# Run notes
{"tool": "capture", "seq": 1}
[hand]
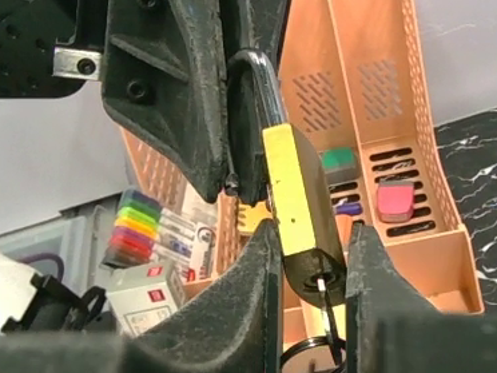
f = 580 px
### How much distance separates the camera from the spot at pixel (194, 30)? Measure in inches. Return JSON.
{"result_in": 6.1}

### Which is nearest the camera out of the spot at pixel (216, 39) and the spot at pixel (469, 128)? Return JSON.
{"result": "spot at pixel (216, 39)"}

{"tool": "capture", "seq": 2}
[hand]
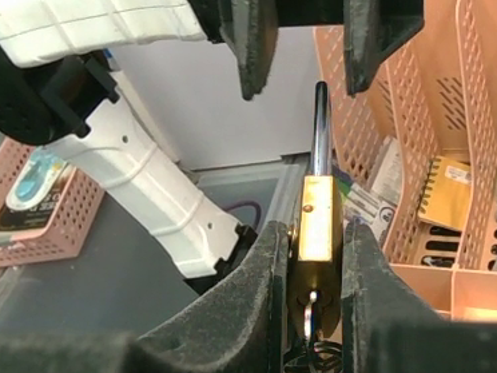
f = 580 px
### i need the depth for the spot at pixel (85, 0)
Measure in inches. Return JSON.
{"result_in": 15.9}

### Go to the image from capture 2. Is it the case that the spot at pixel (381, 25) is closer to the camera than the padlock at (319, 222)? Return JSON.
{"result": false}

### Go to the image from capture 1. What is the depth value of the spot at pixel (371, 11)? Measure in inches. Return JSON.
{"result_in": 25.2}

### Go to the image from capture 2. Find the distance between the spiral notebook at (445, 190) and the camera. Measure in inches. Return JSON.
{"result_in": 27.2}

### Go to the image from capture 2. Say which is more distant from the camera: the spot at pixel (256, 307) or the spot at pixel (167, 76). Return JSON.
{"result": "spot at pixel (167, 76)"}

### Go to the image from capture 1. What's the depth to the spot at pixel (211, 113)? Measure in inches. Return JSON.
{"result_in": 5.8}

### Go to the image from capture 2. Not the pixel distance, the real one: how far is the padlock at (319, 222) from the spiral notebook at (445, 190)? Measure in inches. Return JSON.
{"result_in": 23.8}

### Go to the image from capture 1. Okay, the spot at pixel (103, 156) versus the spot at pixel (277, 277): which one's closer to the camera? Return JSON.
{"result": "spot at pixel (277, 277)"}

